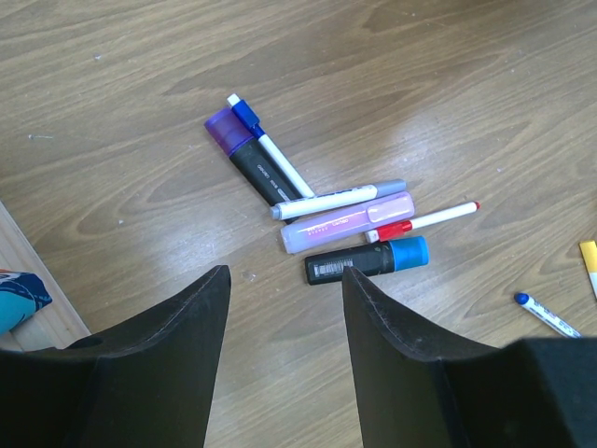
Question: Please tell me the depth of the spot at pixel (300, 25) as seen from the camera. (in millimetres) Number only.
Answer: 325

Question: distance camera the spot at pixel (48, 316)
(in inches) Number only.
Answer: 9.5

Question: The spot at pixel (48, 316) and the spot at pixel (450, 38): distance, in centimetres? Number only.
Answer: 41.0

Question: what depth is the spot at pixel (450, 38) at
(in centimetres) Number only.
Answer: 35.0

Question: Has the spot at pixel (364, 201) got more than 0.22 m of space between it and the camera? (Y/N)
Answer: Y.

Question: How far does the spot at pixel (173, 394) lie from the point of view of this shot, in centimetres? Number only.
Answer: 8.5

